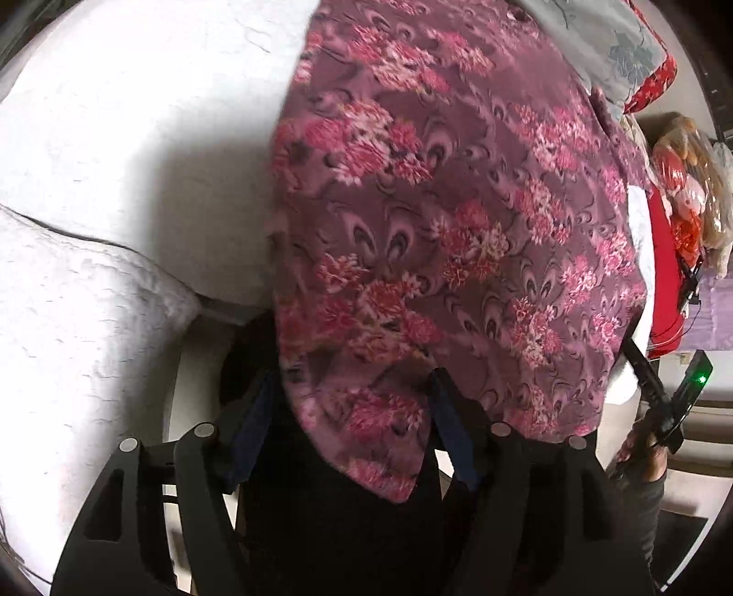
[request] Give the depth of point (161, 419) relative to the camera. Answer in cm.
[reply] 17.9 centimeters
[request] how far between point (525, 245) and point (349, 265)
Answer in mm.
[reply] 135 millimeters
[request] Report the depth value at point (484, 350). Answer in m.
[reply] 0.162 meters
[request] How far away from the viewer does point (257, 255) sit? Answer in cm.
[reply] 15.8 centimeters
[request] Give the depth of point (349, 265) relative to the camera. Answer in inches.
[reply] 5.3 inches
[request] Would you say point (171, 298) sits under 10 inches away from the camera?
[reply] yes
